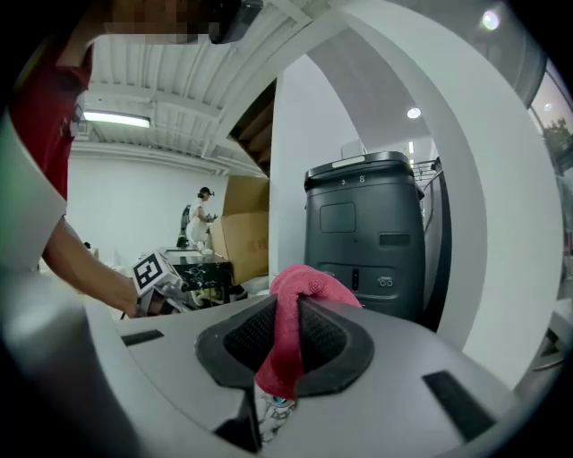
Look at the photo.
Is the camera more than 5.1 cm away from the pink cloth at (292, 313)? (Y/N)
Y

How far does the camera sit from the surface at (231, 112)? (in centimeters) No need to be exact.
About 146 cm.

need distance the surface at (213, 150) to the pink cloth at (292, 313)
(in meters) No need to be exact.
Straight line: 3.31 m.

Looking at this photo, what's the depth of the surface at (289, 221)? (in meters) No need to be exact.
Close to 0.86 m.

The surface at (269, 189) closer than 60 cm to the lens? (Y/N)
N

